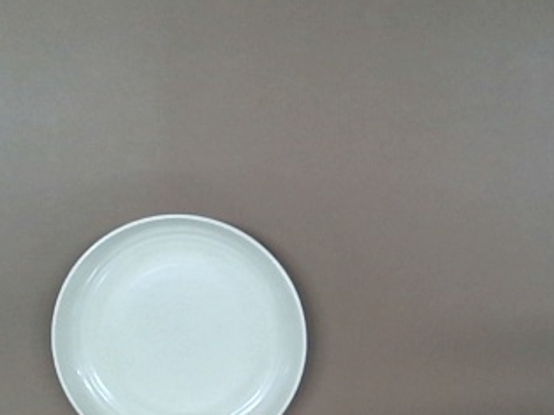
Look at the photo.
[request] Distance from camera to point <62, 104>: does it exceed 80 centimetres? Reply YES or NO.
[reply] NO
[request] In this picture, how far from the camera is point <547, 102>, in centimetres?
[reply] around 54.2 centimetres
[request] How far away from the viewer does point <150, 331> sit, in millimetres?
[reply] around 540 millimetres
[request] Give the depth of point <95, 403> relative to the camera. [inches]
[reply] around 21.1 inches
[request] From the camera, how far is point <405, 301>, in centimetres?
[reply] around 54.6 centimetres
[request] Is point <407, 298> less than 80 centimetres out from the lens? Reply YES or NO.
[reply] YES
